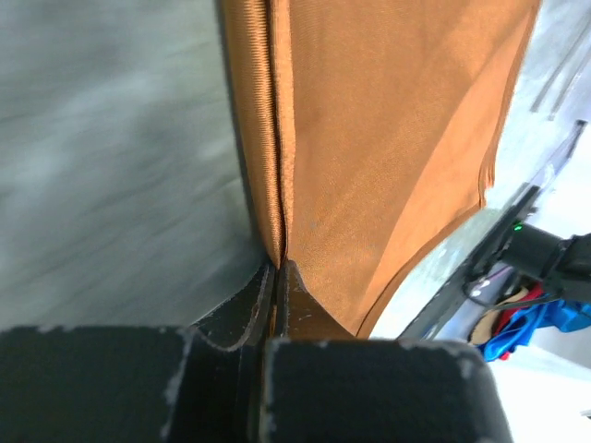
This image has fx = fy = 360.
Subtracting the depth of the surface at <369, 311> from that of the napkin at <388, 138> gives -82mm.
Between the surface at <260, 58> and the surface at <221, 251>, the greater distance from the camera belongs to the surface at <221, 251>.
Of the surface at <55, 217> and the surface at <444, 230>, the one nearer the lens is the surface at <55, 217>.
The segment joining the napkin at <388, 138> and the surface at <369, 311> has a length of 132mm.
